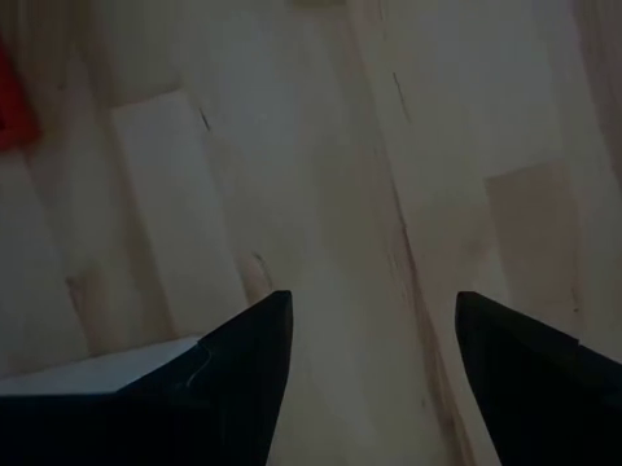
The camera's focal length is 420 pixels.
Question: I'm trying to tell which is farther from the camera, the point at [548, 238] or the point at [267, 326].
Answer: The point at [548, 238]

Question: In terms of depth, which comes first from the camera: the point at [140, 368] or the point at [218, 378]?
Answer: The point at [218, 378]

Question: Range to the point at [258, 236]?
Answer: 226 millimeters

